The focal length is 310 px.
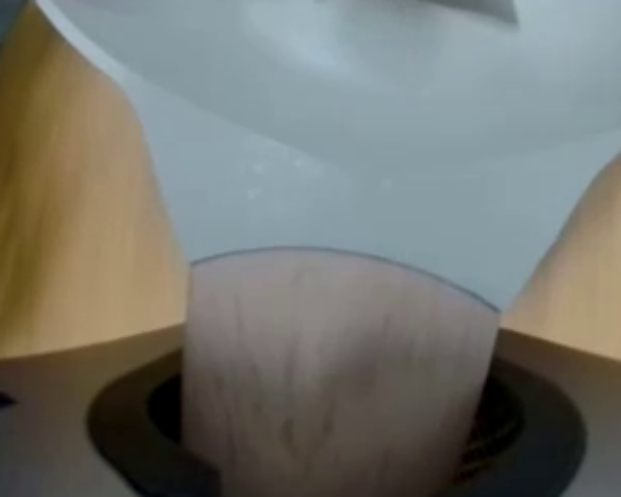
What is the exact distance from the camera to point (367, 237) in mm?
77

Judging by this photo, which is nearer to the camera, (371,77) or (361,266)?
(361,266)

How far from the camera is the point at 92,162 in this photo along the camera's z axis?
0.174 m

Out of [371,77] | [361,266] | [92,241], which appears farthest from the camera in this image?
[92,241]

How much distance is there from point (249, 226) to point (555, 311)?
157 millimetres

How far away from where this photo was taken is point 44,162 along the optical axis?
183mm

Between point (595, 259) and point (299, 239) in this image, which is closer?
point (299, 239)

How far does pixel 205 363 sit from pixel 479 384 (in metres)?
0.071

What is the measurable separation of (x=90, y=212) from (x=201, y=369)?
0.489 feet

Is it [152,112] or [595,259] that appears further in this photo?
[595,259]

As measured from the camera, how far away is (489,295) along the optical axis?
0.073 m

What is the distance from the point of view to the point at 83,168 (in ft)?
0.575

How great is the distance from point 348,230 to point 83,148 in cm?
19.5

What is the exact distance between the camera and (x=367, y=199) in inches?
2.98

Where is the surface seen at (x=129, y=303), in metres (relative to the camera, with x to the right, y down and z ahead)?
(-0.101, 0.035, 0.171)

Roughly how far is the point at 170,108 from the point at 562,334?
0.198m

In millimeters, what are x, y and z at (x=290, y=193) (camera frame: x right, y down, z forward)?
(-5, -14, 78)

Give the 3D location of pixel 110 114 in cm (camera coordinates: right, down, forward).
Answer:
(-13.2, -7.9, 17.2)

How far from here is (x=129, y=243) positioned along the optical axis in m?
0.170

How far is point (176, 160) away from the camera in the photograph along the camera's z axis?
8.1cm

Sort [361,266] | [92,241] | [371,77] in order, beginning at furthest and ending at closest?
[92,241], [371,77], [361,266]

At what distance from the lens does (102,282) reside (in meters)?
0.174

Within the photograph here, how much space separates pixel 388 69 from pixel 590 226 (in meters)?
0.138
